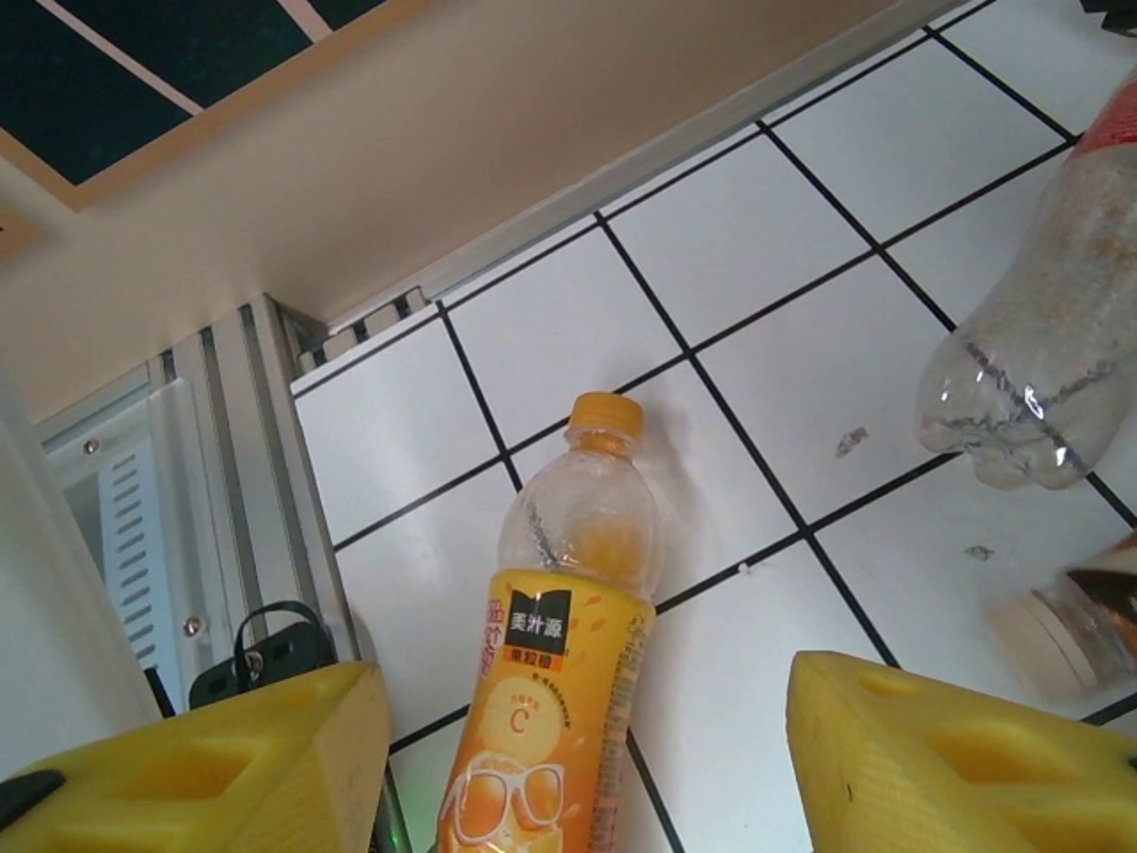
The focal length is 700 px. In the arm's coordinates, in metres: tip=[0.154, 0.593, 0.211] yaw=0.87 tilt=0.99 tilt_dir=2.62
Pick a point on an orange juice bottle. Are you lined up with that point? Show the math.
Orange juice bottle: at (571, 613)
Where the gripper would land if lowered vertically: (726, 769)
Error right in the image: about -0.039 m
Error up in the image: about 0.045 m
Image right, in the arm's axes = (cos(yaw), sin(yaw)) = (cos(0.87), sin(0.87)) = (0.645, 0.764)
Image up, in the arm's axes = (-sin(yaw), cos(yaw)) = (-0.764, 0.645)
Move = error right * image right + error up * image up = -0.039 * (0.645, 0.764) + 0.045 * (-0.764, 0.645) = (-0.060, -0.001) m
New position = tip + move = (0.154, 0.593) + (-0.060, -0.001) = (0.094, 0.592) m
Length of the move = sqrt((-0.060)^2 + (-0.001)^2) = 0.060 m
Lined up (within 0.02 m)? 0.060 >= 0.02, so no
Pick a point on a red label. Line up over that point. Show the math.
Red label: at (1098, 134)
Where the gripper would land if lowered vertically: (726, 769)
Error right in the image: about 0.163 m
Error up in the image: about 0.198 m
Image right, in the arm's axes = (cos(yaw), sin(yaw)) = (cos(0.87), sin(0.87)) = (0.645, 0.764)
Image up, in the arm's axes = (-sin(yaw), cos(yaw)) = (-0.764, 0.645)
Move = error right * image right + error up * image up = 0.163 * (0.645, 0.764) + 0.198 * (-0.764, 0.645) = (-0.046, 0.252) m
New position = tip + move = (0.154, 0.593) + (-0.046, 0.252) = (0.108, 0.845) m
Length of the move = sqrt((-0.046)^2 + 0.252^2) = 0.256 m
Lined up to begin with (within 0.02 m)? 0.256 >= 0.02, so no
